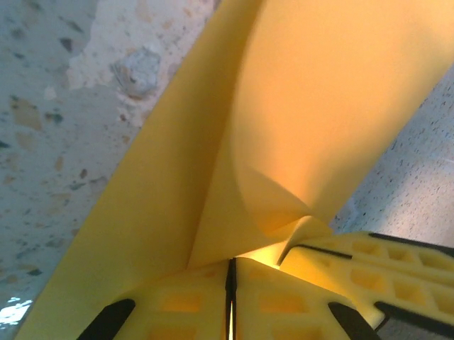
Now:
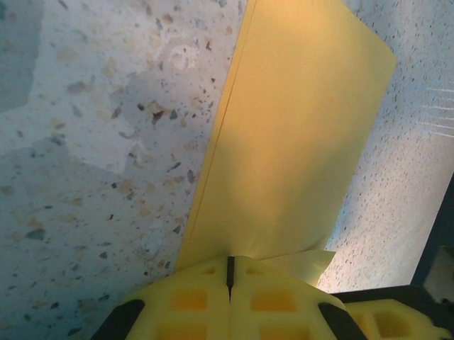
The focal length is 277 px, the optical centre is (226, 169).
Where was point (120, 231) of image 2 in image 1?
[101, 20]
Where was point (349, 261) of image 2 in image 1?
hidden
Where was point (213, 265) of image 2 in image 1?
on the gripper
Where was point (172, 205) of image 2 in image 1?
[182, 31]
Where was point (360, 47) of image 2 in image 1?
out of view
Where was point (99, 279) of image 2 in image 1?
[53, 81]
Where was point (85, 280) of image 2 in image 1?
[30, 67]
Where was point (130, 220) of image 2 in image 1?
[118, 11]
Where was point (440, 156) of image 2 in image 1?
out of view
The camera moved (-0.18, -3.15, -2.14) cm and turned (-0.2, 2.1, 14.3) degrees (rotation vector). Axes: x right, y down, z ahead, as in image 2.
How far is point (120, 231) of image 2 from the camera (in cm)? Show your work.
Match in image 1: (101, 20)
Lens distortion: small
Corrected for the turn = (101, 20) rotated by (0.2, -2.1, -14.3) degrees = (54, 53)
Shift in y = 53 - 231 = -178 px
Pixels from centre = 53 - 169 = -116 px
Depth = (focal length * move down - pixels from centre * move ahead) / shift = (277 * (-3.15) - (-116) * (-2.14)) / (-178) = (-872.55 - 248.24) / (-178) = -1120.79 / (-178) = 6.3 cm
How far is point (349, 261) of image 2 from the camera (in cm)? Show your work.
Match in image 1: hidden, so can't triangulate
Estimated depth: about 20.1 cm
